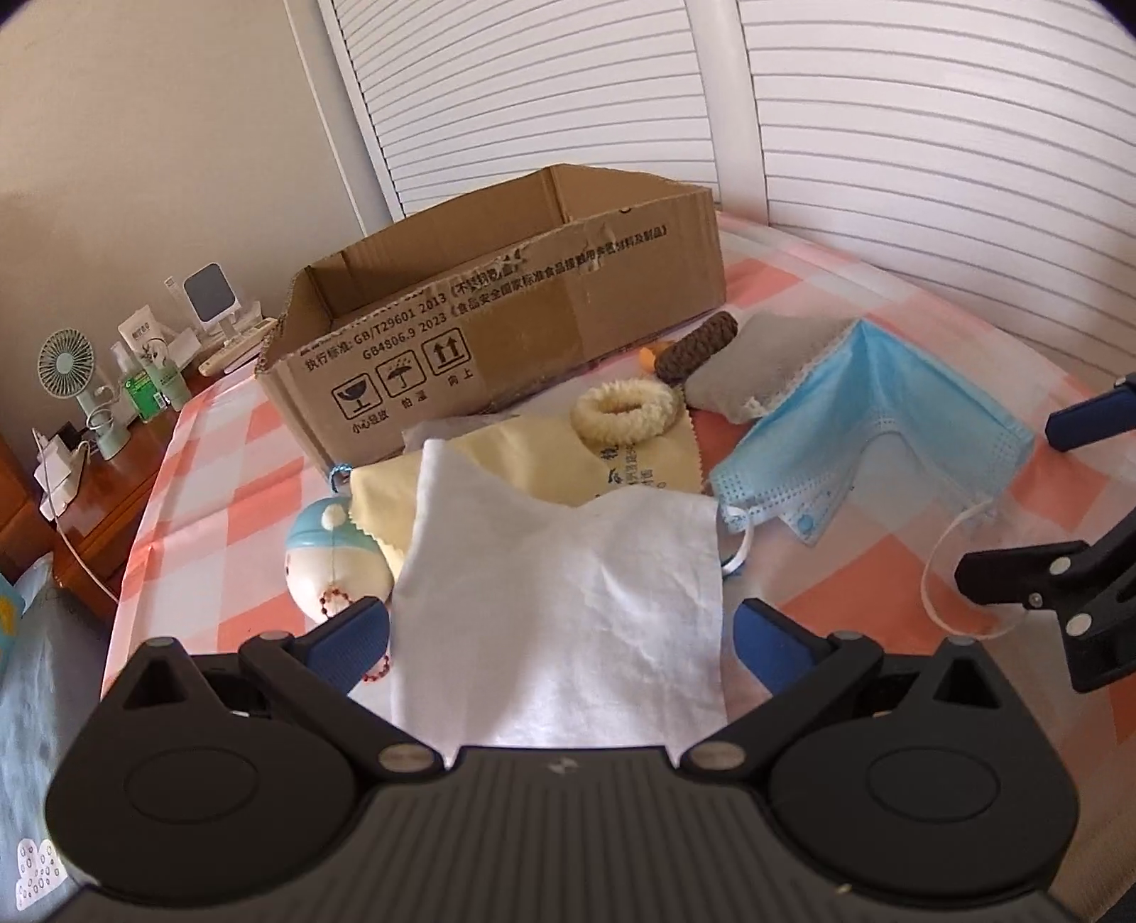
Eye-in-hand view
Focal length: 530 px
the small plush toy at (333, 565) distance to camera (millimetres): 173
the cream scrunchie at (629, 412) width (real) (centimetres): 5.0
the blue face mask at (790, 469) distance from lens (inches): 7.0
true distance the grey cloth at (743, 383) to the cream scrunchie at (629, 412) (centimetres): 5.4
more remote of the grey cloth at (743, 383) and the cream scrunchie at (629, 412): cream scrunchie
